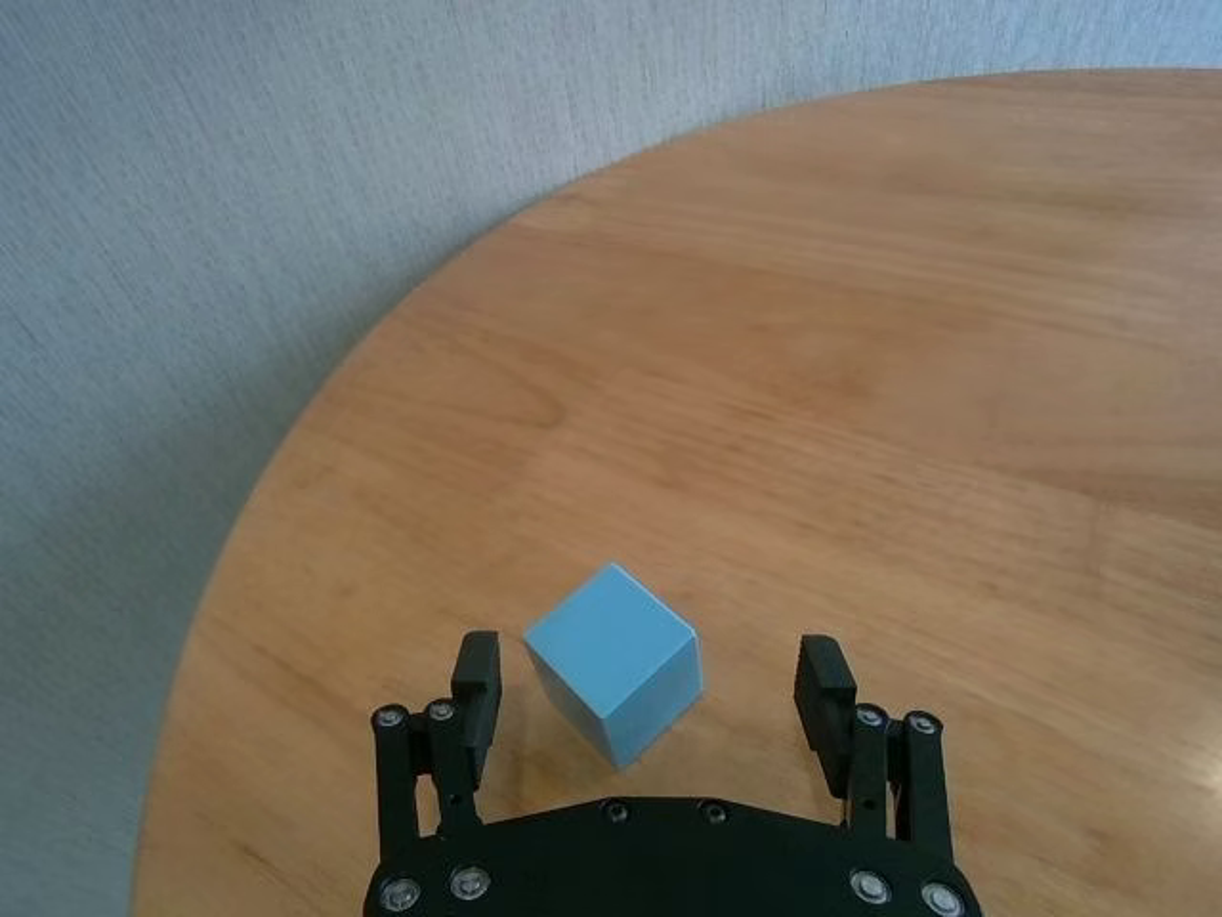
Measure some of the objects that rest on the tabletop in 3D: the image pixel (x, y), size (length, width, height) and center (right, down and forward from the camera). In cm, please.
- blue cube: [619, 663]; [3.2, 3.1, 3.1]; [0.1, 5.3, 18.3] cm

